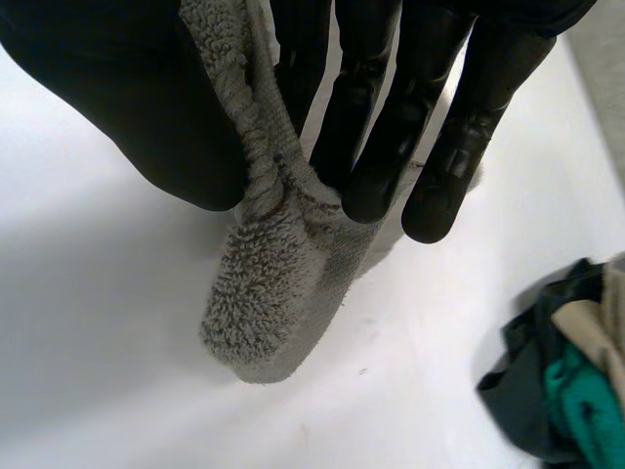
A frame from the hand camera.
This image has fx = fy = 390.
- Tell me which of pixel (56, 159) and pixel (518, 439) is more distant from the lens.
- Pixel (518, 439) lies farther out.
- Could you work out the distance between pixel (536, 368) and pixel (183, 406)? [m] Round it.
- They're about 0.28 meters apart.
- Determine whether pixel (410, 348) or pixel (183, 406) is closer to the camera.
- Going with pixel (183, 406).
